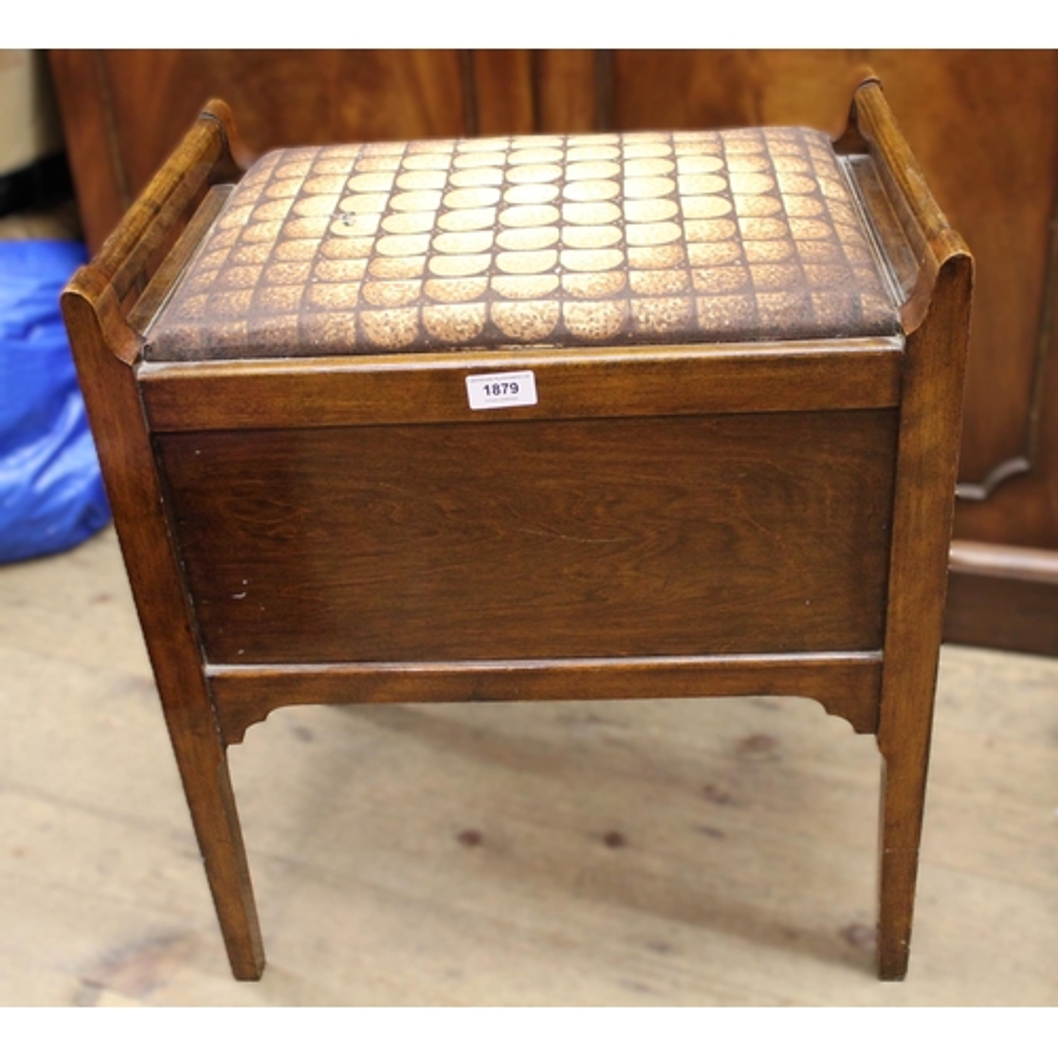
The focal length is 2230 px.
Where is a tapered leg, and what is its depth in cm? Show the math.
Position in the image: (166, 616)
Opposite edges: (83, 274), (254, 978)
Size in pixels = √((254 - 83)² + (978 - 274)²) = 724 px
Actual size ≈ 45.0 cm
Depth = focal length × actual size / size in pixels = 2230 × 45.0 / 724 = 138.6 cm
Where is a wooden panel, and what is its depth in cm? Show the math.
Position in the image: (553, 384)
Opposite edges: (147, 396), (896, 371)
Size in pixels = √((896 - 147)² + (396 - 371)²) = 749 px
Actual size ≈ 43.9 cm
Depth = focal length × actual size / size in pixels = 2230 × 43.9 / 749 = 130.7 cm
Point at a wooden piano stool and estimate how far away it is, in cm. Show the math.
Position in the image: (534, 434)
Opposite edges: (96, 434), (953, 434)
Size in pixels = 953 - 96 = 857 px
Actual size ≈ 52.2 cm
Depth = focal length × actual size / size in pixels = 2230 × 52.2 / 857 = 135.8 cm
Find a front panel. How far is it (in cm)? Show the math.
Position in the image: (536, 538)
Opposite edges: (180, 544), (885, 532)
Size in pixels = √((885 - 180)² + (544 - 532)²) = 705 px
Actual size ≈ 43.0 cm
Depth = focal length × actual size / size in pixels = 2230 × 43.0 / 705 = 136.0 cm
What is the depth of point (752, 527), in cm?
135.0
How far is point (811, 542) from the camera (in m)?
1.355
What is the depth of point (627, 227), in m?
1.395
